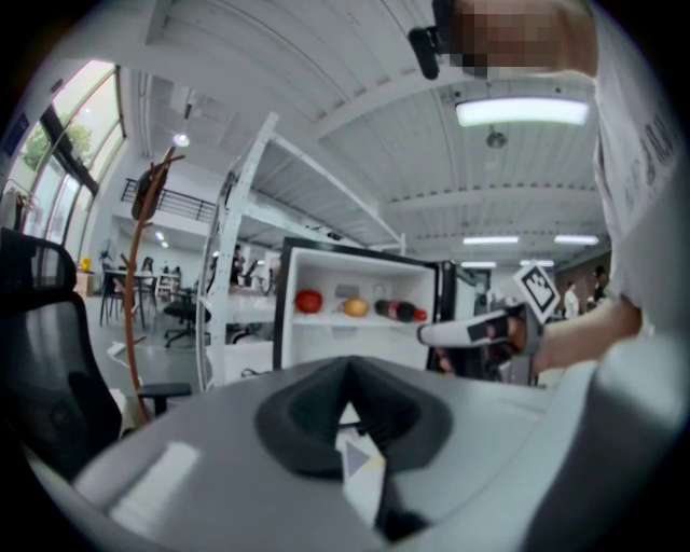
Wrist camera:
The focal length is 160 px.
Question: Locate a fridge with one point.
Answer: (283, 313)

